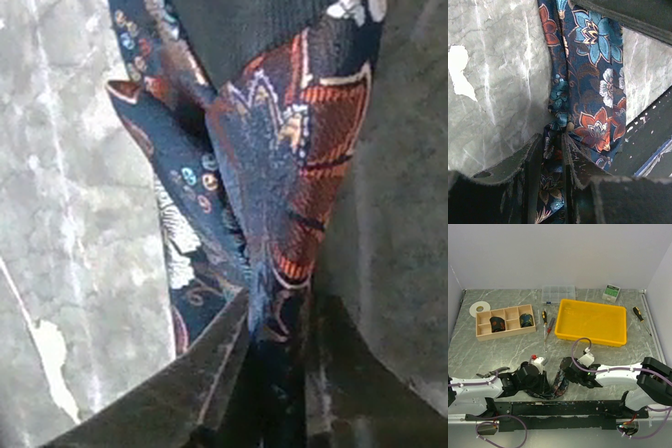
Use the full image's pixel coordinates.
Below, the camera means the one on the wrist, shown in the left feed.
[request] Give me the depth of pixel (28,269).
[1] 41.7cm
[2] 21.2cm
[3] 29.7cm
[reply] 2
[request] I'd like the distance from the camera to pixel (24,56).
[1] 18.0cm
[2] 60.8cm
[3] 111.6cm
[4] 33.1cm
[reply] 1
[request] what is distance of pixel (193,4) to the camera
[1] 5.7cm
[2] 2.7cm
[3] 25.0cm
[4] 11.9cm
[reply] 4
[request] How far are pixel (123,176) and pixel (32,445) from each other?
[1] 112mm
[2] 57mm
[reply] 1
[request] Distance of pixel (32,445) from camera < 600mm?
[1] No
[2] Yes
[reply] 2
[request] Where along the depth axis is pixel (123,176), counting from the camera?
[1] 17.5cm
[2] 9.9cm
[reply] 1
